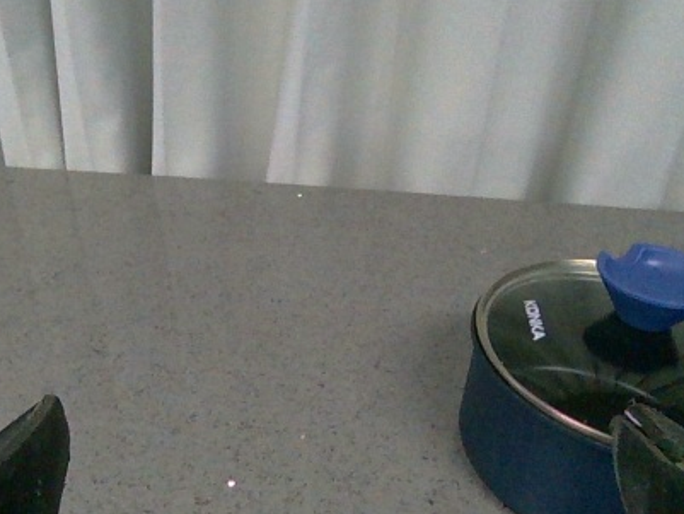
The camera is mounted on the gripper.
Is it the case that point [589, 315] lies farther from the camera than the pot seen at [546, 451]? Yes.
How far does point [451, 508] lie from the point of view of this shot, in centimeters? 38.6 cm.
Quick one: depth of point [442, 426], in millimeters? 444 mm.
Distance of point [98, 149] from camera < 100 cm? Yes.
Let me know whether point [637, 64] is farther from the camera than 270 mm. Yes.
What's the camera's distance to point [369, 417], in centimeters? 44.5 cm.
